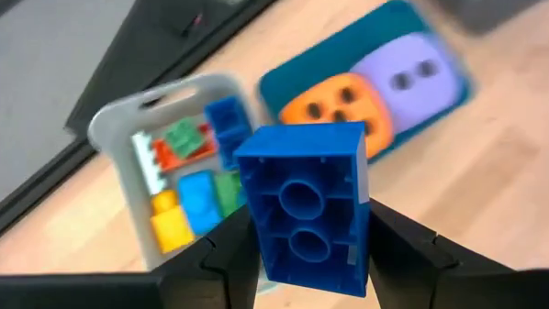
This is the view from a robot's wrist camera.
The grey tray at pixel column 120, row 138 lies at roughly 282 millimetres from the camera.
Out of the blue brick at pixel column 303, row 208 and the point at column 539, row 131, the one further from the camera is the point at column 539, row 131.
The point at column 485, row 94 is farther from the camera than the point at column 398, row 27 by 49 millimetres.
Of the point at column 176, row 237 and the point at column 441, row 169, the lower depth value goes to the point at column 176, row 237.
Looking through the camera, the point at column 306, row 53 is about 284 millimetres away.
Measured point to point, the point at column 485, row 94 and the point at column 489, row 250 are 182 millimetres apart.
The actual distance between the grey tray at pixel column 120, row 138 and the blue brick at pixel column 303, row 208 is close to 254 millimetres.
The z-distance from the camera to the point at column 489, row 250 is 327 millimetres.
